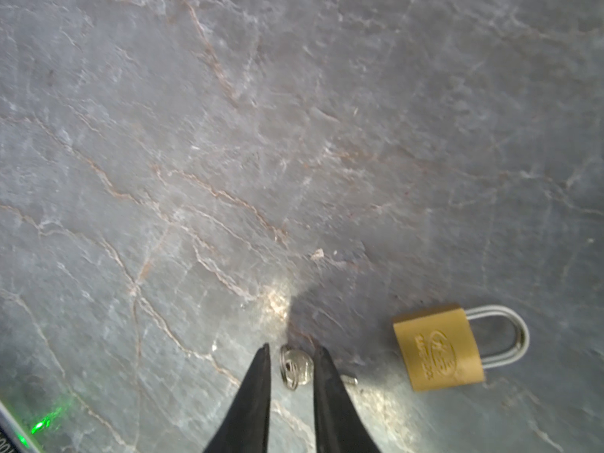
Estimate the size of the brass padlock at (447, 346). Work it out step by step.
Actual size ≈ 4.3 cm
Opposite edges: (402, 355), (528, 331)
Size in the image = sqrt((528 - 402)^2 + (355 - 331)^2) = 128 px
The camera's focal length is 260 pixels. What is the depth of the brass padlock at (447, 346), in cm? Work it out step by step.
Depth = focal length * actual size / size in the image = 260 * 4.3 / 128 = 8.7 cm
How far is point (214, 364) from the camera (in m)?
0.123
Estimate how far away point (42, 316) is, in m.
0.148
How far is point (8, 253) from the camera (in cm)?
15.2
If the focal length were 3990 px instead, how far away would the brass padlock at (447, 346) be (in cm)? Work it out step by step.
Depth = focal length * actual size / size in the image = 3990 * 4.3 / 128 = 134.0 cm
